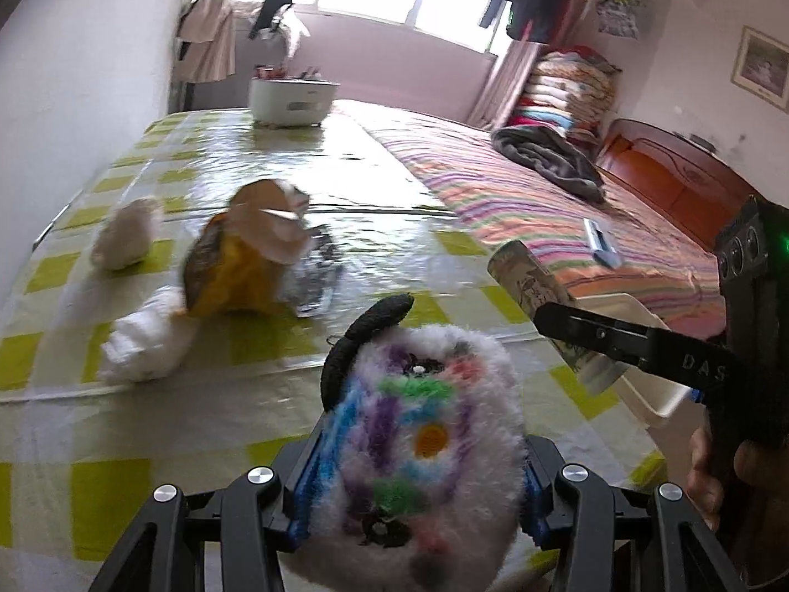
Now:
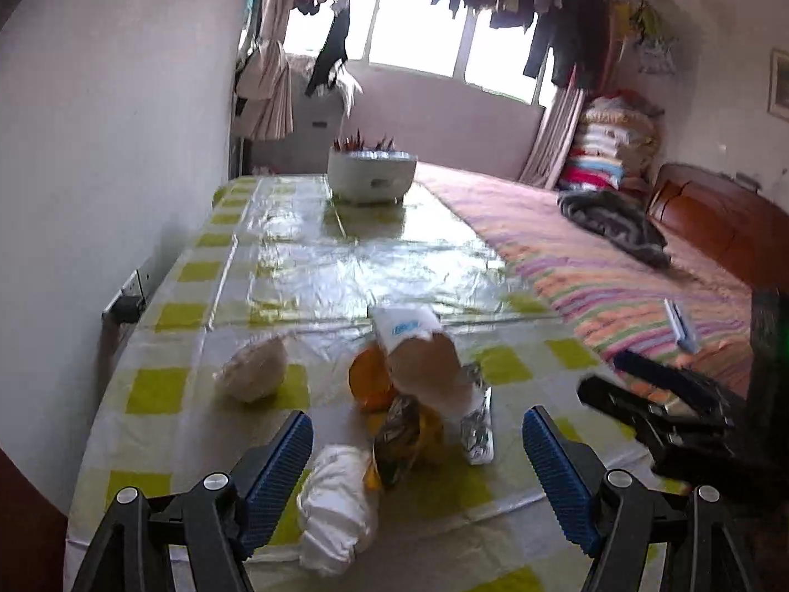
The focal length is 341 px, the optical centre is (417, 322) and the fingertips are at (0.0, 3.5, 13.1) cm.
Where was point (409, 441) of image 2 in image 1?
[213, 263]
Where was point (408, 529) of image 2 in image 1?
[217, 371]
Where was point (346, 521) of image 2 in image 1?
[138, 332]
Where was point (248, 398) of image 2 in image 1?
[117, 265]
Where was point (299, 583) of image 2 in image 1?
[108, 416]
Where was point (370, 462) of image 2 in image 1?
[184, 292]
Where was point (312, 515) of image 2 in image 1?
[115, 330]
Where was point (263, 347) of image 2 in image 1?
[129, 213]
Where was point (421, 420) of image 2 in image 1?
[228, 246]
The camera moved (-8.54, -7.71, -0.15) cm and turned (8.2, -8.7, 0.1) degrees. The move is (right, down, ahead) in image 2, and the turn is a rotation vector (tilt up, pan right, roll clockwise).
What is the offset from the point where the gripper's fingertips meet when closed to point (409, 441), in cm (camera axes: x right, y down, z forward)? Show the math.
Match in image 1: (213, 263)
Lens distortion: too large to triangulate
Depth by eye ≈ 18.9 cm
Right of the camera ≈ -0.5 cm
Down from the camera ≈ 6.9 cm
From the fingertips = (right, down, depth) − fingertips = (-0.5, 6.9, 18.9) − (0.0, 3.5, 13.1) = (-0.5, 3.4, 5.8) cm
Between the fingers? no
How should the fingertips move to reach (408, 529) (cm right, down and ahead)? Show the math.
Match in image 1: (217, 371)
Lens distortion: too large to triangulate
Depth by eye ≈ 18.9 cm
Right of the camera ≈ -0.6 cm
Down from the camera ≈ 13.2 cm
From the fingertips = (right, down, depth) − fingertips = (-0.6, 13.2, 18.9) − (0.0, 3.5, 13.1) = (-0.6, 9.7, 5.8) cm
Between the fingers? no
